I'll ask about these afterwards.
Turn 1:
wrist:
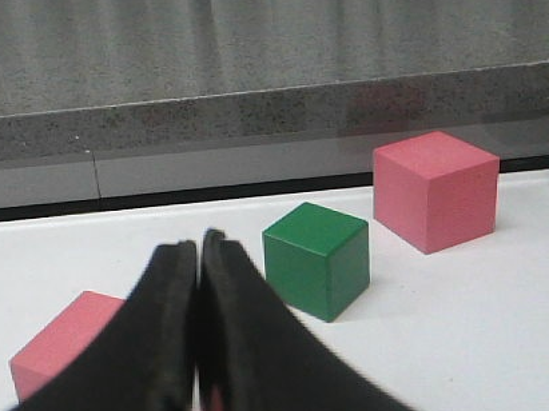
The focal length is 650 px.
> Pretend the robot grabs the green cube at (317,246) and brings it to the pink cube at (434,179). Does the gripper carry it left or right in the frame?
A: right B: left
A
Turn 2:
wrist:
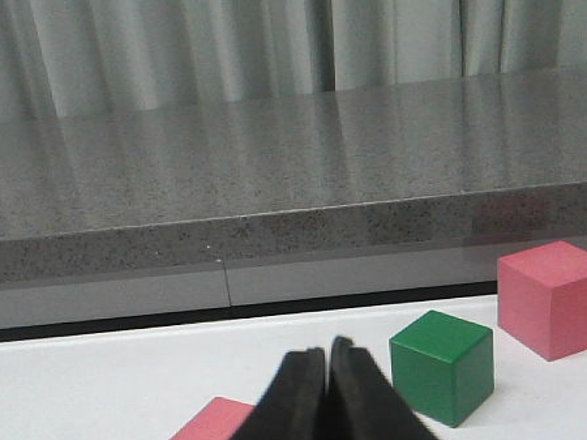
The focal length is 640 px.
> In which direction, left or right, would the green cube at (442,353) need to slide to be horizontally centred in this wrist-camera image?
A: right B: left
B
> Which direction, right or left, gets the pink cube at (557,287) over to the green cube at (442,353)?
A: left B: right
A
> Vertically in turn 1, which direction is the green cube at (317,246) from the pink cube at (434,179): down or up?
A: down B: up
A
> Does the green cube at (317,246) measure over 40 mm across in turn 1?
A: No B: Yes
B
